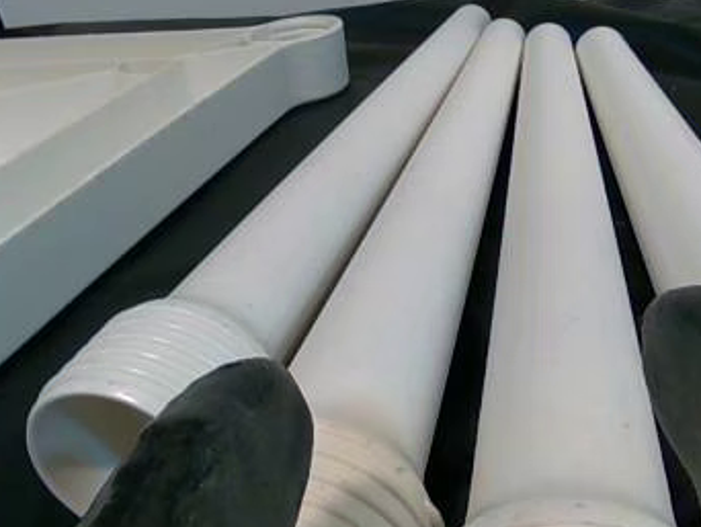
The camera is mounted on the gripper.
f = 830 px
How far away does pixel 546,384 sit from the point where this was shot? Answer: 0.153 meters
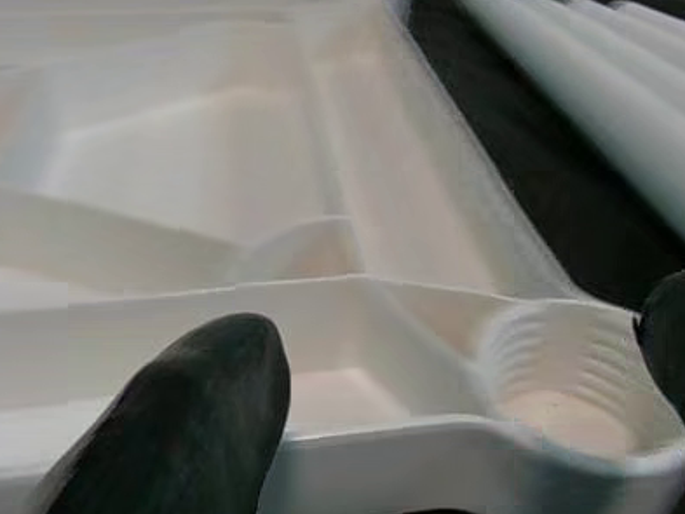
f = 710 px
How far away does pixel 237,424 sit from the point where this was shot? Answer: 0.081 meters
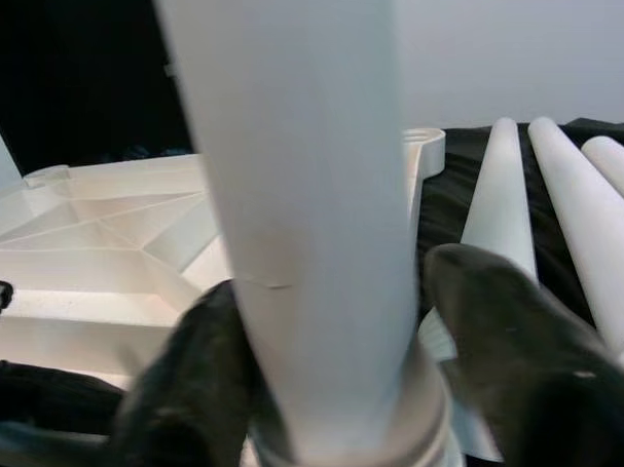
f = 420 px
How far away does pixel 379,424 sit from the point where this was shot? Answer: 0.077 meters
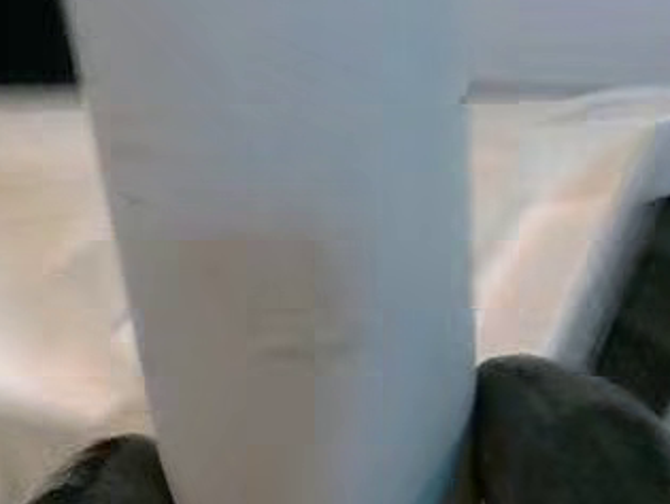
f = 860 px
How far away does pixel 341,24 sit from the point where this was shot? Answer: 0.071 meters
